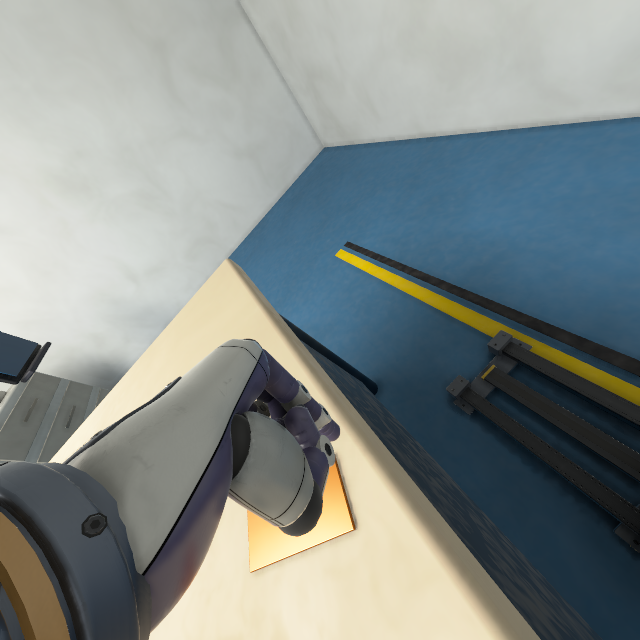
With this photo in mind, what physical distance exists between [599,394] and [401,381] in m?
0.55

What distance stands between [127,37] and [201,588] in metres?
3.11

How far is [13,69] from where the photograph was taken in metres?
1.66

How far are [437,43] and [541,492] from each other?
1982 millimetres

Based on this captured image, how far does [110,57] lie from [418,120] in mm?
2303

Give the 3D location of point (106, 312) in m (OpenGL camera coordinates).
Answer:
(-2.220, 0.078, -2.564)

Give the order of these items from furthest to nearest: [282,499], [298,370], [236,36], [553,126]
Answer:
1. [236,36]
2. [553,126]
3. [298,370]
4. [282,499]

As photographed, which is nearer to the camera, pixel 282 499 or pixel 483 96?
pixel 282 499

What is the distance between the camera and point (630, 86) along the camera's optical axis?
3.086ft

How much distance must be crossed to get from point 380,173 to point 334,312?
4.010 ft

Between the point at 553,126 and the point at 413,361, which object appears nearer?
the point at 413,361

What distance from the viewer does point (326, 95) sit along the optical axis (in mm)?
2147

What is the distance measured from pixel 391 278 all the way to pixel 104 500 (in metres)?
1.35

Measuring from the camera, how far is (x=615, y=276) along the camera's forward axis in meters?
0.79

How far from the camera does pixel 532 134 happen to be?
4.076ft

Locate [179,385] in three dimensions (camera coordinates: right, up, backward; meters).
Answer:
(-0.053, -0.025, -0.093)

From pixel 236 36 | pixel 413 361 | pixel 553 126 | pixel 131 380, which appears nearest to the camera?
pixel 131 380

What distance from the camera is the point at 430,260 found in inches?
48.30

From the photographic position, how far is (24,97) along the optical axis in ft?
5.66

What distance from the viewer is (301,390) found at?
0.16 m

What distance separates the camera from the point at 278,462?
90 millimetres

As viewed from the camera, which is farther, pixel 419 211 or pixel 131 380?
pixel 419 211

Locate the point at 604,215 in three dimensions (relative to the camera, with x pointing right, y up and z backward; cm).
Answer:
(102.3, 37.6, -88.7)
